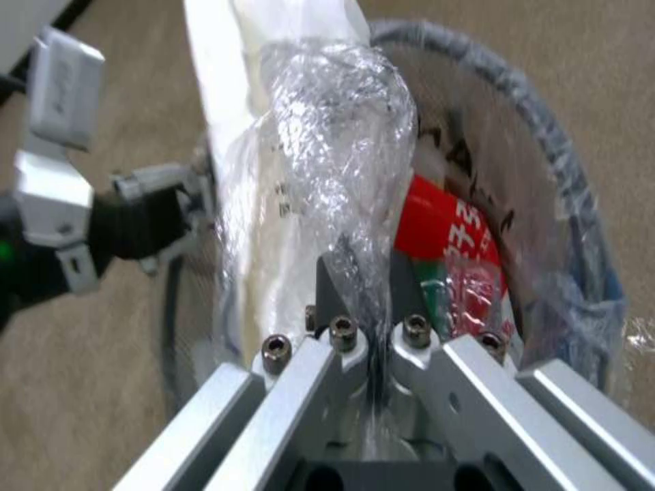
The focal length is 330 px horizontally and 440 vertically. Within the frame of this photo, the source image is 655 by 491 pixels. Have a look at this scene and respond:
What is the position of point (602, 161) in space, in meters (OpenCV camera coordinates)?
(0.428, -0.096, 0.521)

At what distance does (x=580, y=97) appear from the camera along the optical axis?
0.574m

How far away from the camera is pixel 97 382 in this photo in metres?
0.691

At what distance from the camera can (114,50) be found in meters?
1.303

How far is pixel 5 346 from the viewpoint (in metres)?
0.832

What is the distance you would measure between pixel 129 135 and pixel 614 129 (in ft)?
3.937

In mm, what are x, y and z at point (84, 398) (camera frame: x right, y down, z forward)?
(-508, 244, 685)

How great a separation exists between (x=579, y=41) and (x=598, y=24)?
0.042m

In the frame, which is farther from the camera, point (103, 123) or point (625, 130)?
point (103, 123)

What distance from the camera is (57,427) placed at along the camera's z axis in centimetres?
67.8

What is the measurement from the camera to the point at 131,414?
2.074 feet

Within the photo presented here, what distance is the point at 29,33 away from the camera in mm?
1391

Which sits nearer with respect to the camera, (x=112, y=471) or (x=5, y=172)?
(x=112, y=471)

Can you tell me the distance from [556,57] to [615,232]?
29.0cm

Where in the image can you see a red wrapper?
[443,226]

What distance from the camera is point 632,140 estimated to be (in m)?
0.518

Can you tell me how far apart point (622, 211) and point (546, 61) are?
0.265 meters

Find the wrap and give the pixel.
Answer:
(335, 123)

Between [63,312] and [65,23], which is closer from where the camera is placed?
[63,312]
